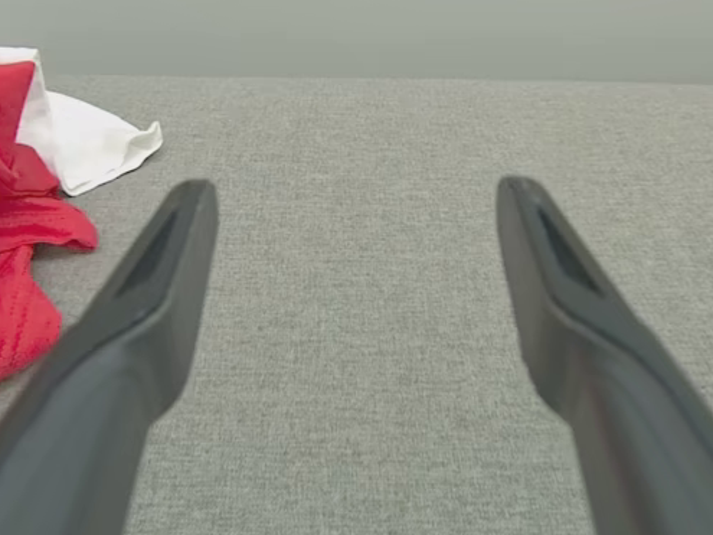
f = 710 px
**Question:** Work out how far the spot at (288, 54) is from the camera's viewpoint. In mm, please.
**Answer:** 678 mm

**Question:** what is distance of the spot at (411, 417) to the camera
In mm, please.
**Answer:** 259 mm

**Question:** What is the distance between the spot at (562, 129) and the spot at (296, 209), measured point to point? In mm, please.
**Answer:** 171 mm

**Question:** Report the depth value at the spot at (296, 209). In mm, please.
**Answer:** 336 mm

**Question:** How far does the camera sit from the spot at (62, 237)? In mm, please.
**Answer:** 301 mm

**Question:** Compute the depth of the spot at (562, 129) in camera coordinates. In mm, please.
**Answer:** 404 mm

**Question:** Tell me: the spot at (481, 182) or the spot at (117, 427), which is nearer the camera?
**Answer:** the spot at (117, 427)

